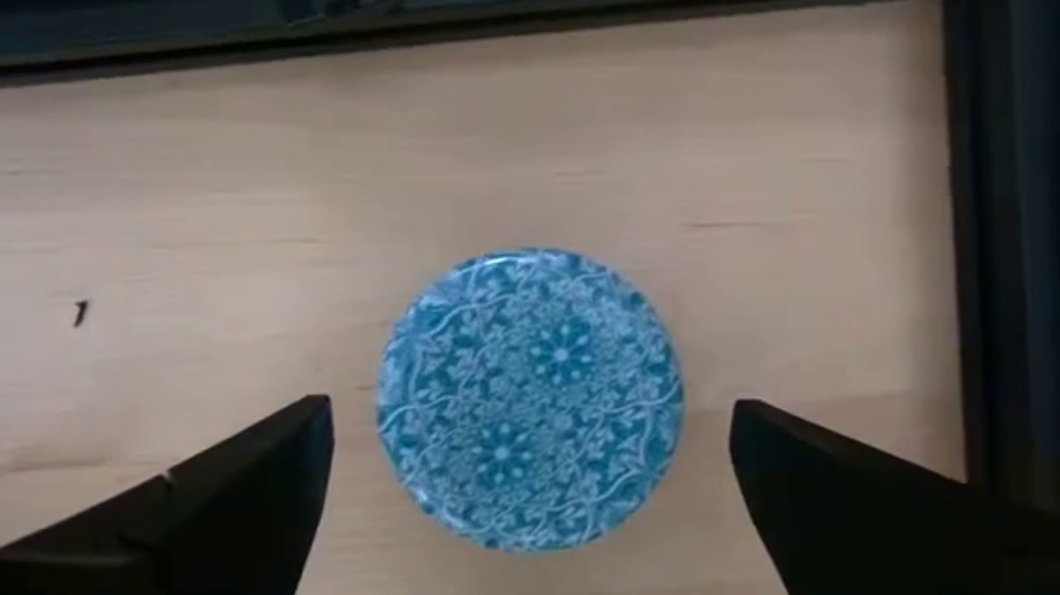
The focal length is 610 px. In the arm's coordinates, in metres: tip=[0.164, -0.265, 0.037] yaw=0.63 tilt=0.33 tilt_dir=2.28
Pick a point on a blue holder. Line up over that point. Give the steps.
Blue holder: pixel (531, 399)
Where the gripper would land: (537, 417)
Gap right in the picture: about -0.002 m
Gap up in the picture: about 0.004 m
Picture right, in the arm's axes = (cos(yaw), sin(yaw)) = (cos(0.63), sin(0.63)) = (0.808, 0.589)
Picture up, in the arm's axes = (-sin(yaw), cos(yaw)) = (-0.589, 0.808)
Move = gap right * picture right + gap up * picture up = -0.002 * (0.808, 0.589) + 0.004 * (-0.589, 0.808) = (-0.004, 0.002) m
Target = tip + move = (0.164, -0.265) + (-0.004, 0.002) = (0.160, -0.263) m
Distance to move = sqrt((-0.004)^2 + 0.002^2) = 0.004 m
Lined up before moving (within 0.02 m)? 0.004 < 0.02, so yes
